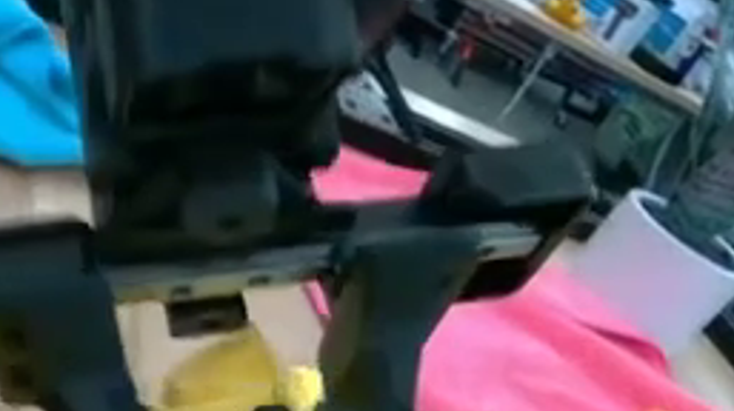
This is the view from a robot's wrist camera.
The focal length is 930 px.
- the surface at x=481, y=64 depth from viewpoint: 3930mm
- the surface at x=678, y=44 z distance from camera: 2535mm
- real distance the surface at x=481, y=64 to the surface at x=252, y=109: 3804mm
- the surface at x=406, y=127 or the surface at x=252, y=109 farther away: the surface at x=406, y=127
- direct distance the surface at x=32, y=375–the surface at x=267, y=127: 73mm
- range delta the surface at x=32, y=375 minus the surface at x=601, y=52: -2185mm
